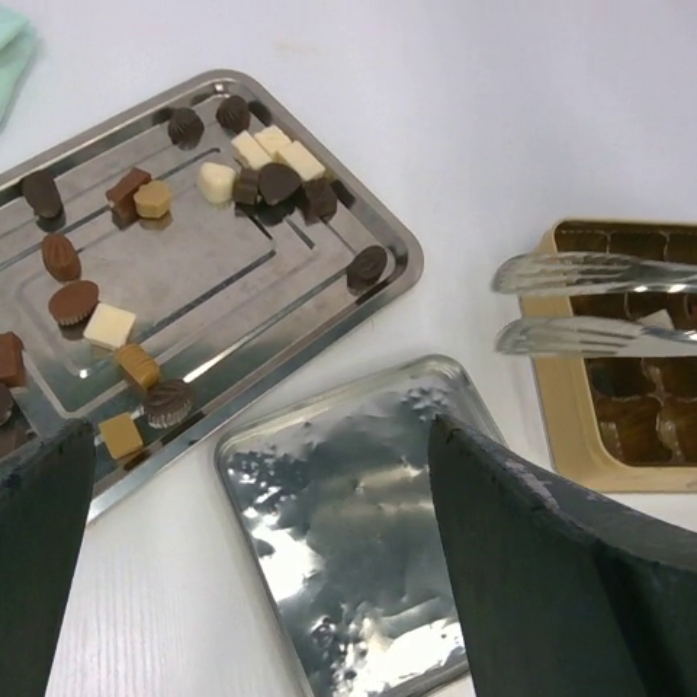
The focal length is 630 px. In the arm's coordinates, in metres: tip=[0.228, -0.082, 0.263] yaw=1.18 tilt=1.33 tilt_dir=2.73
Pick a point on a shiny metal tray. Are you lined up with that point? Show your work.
Shiny metal tray: pixel (324, 468)
Spot straight below the gripper: (237, 563)
Gap right in the image ≈ 0.055 m
Gap up in the image ≈ 0.057 m
Image right, in the arm's axes = (cos(yaw), sin(yaw)) = (cos(1.18), sin(1.18)) = (0.381, 0.925)
Image up, in the arm's axes = (-sin(yaw), cos(yaw)) = (-0.925, 0.381)
Move = gap right * image right + gap up * image up = 0.055 * (0.381, 0.925) + 0.057 * (-0.925, 0.381) = (-0.032, 0.073) m
New position = tip + move = (0.228, -0.082) + (-0.032, 0.073) = (0.196, -0.009) m
Length of the move = sqrt((-0.032)^2 + 0.073^2) = 0.080 m
Lined up (within 0.02 m)? 0.080 >= 0.02, so no
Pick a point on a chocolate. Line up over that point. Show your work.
Chocolate: pixel (60, 254)
Spot straight below the gripper: (237, 563)
Gap right in the image ≈ -0.128 m
Gap up in the image ≈ 0.204 m
Image right, in the arm's axes = (cos(yaw), sin(yaw)) = (cos(1.18), sin(1.18)) = (0.381, 0.925)
Image up, in the arm's axes = (-sin(yaw), cos(yaw)) = (-0.925, 0.381)
Move = gap right * image right + gap up * image up = -0.128 * (0.381, 0.925) + 0.204 * (-0.925, 0.381) = (-0.237, -0.041) m
New position = tip + move = (0.228, -0.082) + (-0.237, -0.041) = (-0.009, -0.123) m
Length of the move = sqrt((-0.237)^2 + (-0.041)^2) = 0.241 m
Lined up before moving (within 0.02 m)? 0.241 >= 0.02, so no
